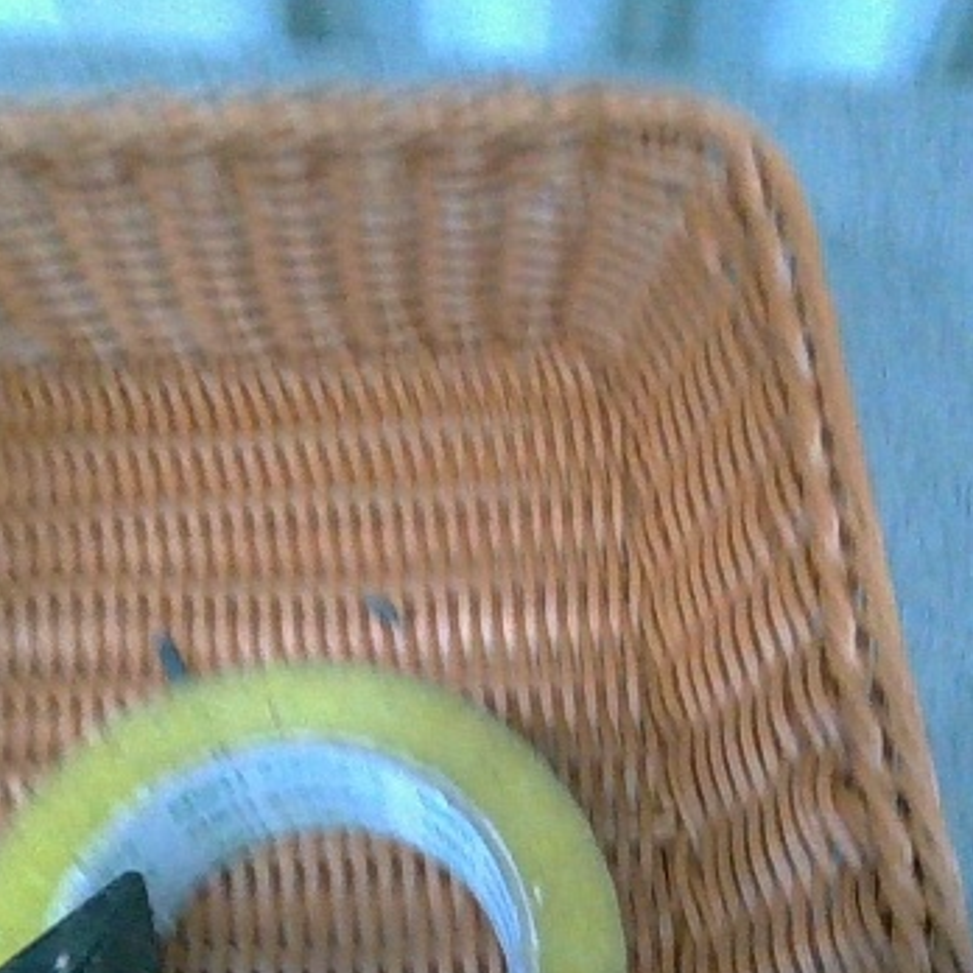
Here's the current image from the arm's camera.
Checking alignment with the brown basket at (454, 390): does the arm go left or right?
left
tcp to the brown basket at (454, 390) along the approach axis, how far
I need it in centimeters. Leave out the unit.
21
